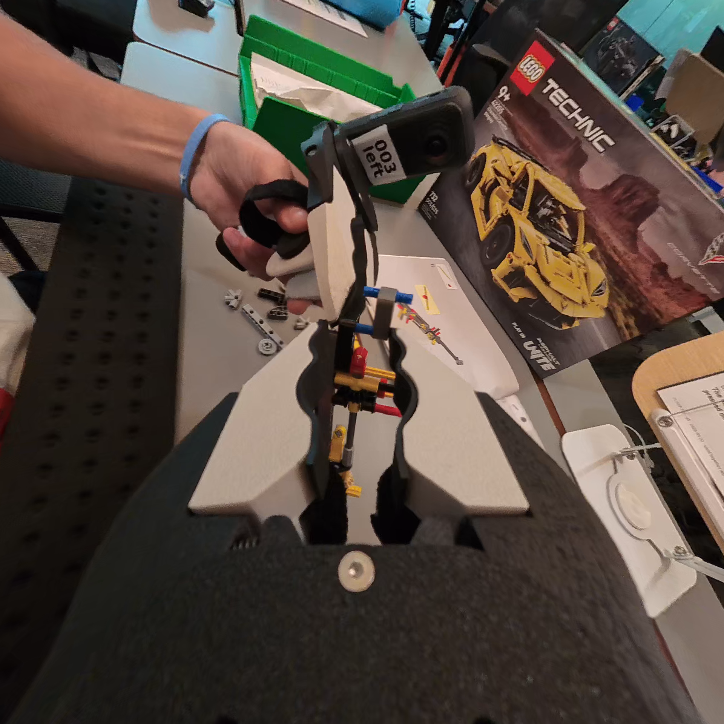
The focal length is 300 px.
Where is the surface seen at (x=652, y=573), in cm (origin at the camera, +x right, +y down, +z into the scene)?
(38.4, 27.9, 40.1)

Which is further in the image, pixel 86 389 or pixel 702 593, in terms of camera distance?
pixel 702 593

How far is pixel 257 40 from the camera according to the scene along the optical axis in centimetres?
47.0

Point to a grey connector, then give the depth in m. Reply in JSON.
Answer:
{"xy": [385, 313], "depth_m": 0.139}

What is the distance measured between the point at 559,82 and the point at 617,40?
1955 millimetres

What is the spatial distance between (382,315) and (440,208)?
0.489 m

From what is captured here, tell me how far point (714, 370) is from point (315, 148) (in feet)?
1.468

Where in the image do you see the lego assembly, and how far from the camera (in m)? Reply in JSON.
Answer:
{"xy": [358, 385], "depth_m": 0.156}

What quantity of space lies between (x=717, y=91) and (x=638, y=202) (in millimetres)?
1765

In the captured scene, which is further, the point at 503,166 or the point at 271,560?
the point at 503,166

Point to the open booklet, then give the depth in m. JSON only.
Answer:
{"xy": [450, 313], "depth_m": 0.479}

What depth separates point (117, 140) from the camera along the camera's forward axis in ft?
0.758

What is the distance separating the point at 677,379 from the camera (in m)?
0.341

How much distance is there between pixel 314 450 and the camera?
0.247ft

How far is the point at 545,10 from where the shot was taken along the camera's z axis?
1.067 m

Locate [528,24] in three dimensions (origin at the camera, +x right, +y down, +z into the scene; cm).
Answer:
(60.1, -121.4, 109.3)

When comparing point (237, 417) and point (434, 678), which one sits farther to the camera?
point (237, 417)

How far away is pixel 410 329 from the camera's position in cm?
42.7

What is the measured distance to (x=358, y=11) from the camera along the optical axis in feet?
2.907

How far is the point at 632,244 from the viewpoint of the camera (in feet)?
1.183
